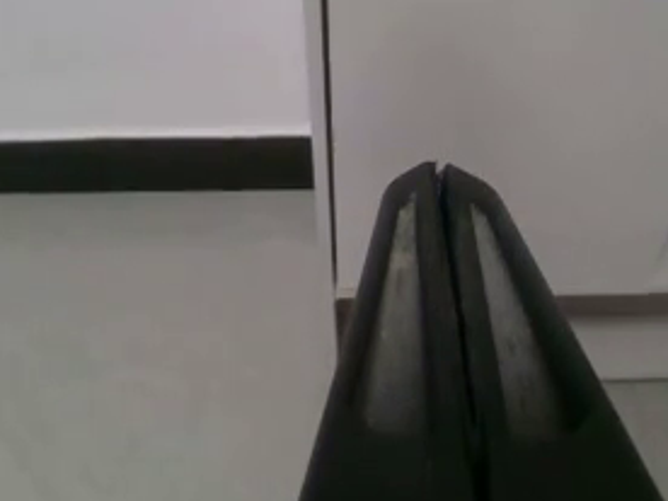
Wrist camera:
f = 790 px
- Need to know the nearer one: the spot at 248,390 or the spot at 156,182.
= spot at 248,390
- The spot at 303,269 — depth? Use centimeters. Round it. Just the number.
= 93
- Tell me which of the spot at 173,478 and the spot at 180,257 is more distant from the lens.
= spot at 180,257
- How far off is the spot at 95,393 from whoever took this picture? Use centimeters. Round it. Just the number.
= 84
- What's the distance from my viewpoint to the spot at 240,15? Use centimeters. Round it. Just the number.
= 85
